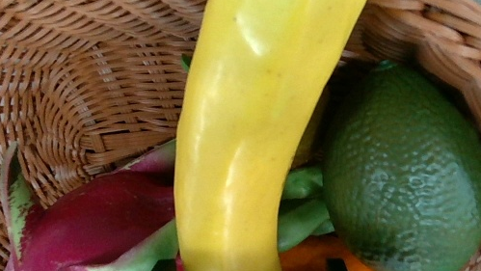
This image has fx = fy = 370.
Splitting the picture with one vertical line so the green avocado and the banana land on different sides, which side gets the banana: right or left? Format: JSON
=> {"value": "left"}
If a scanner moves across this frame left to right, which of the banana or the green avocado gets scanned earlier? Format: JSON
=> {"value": "the banana"}
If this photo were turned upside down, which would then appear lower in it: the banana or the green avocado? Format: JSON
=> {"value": "the banana"}
